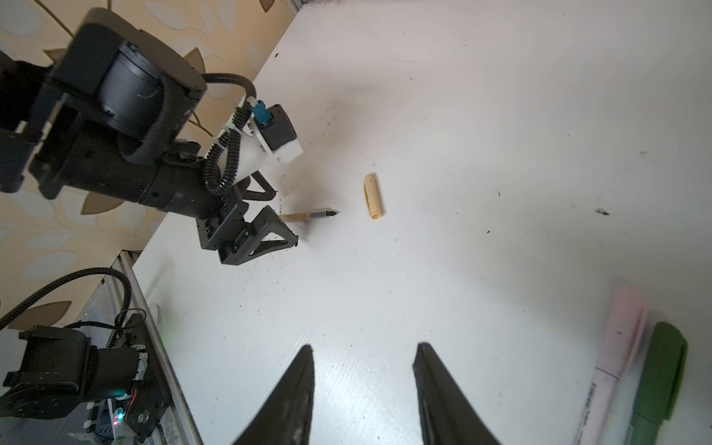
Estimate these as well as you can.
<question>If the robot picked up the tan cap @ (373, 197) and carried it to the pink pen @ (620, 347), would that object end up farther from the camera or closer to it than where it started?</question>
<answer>closer</answer>
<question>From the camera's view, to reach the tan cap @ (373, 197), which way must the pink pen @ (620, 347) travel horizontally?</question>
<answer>left</answer>
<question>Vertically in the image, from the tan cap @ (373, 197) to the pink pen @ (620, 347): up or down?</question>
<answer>down</answer>
